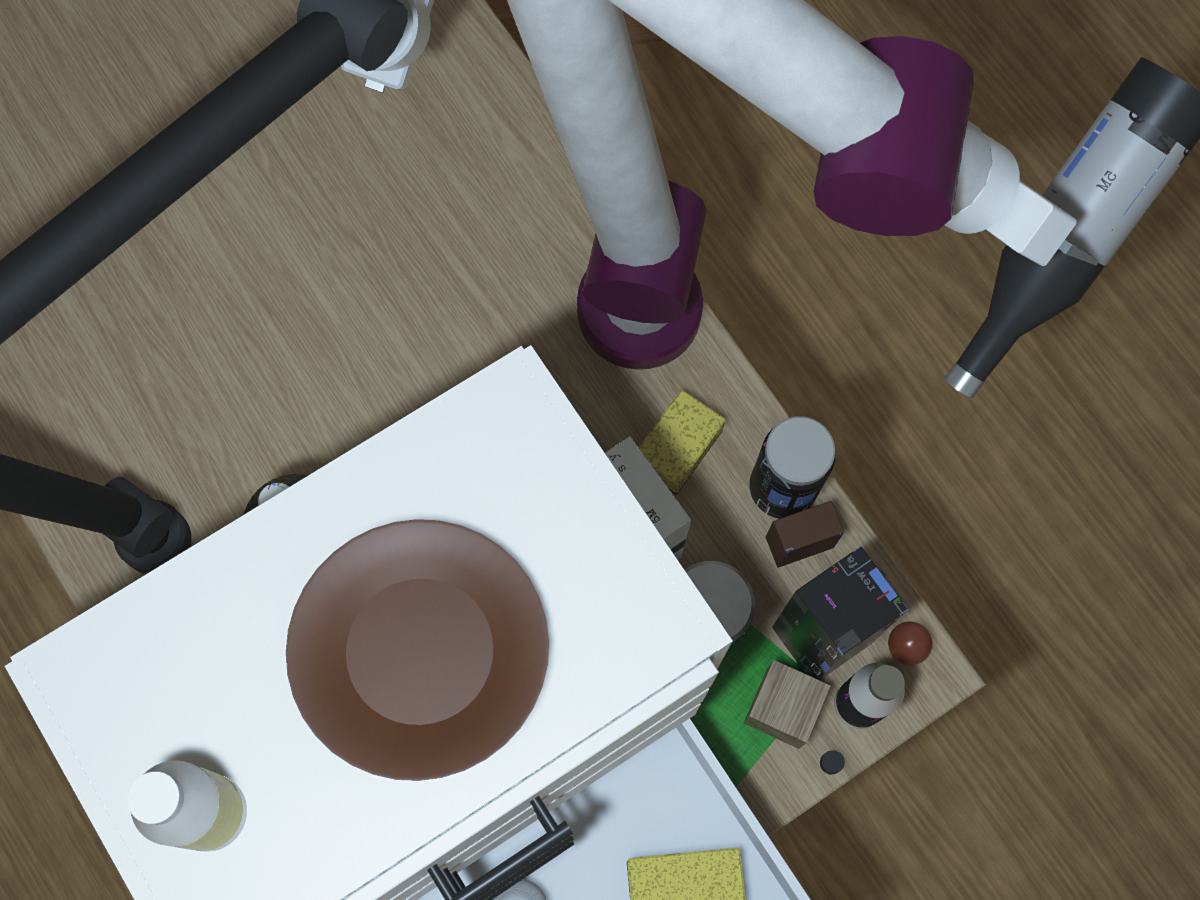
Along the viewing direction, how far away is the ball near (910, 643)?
1.55 m

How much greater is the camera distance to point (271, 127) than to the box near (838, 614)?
0.33 m

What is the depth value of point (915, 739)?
2.47 m

